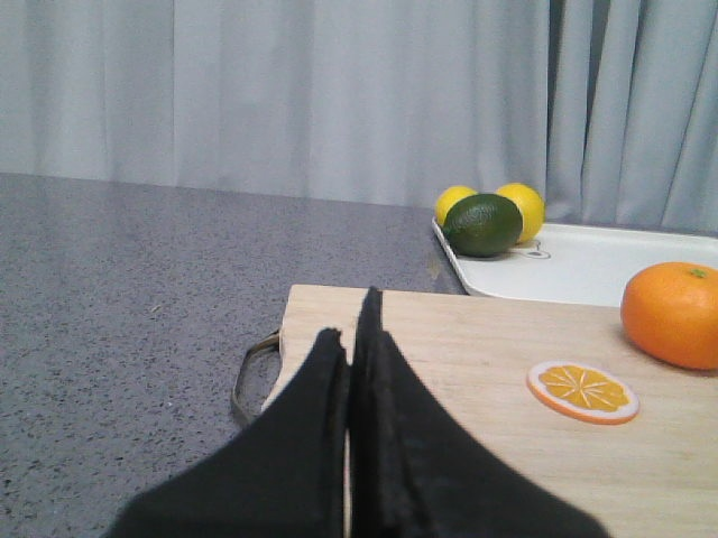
Q: Estimate the distance between the camera and the spot at pixel (636,327).
A. 0.359 meters
B. 0.664 meters
A: A
Q: What's the z-distance of the spot at pixel (643,467) from the camera?
A. 0.141 meters
B. 0.250 meters
A: B
Q: The spot at pixel (44,335) nearer to the lens than the spot at pixel (173,307)?
A. Yes
B. No
A: A
Q: Need depth of the spot at pixel (567,415) from the camera.
A. 0.284 meters
B. 0.037 meters
C. 0.073 meters
D. 0.144 meters
A: A
Q: Tell me if the spot at pixel (102,67) is beyond 0.45 meters from the camera.
A. Yes
B. No
A: A
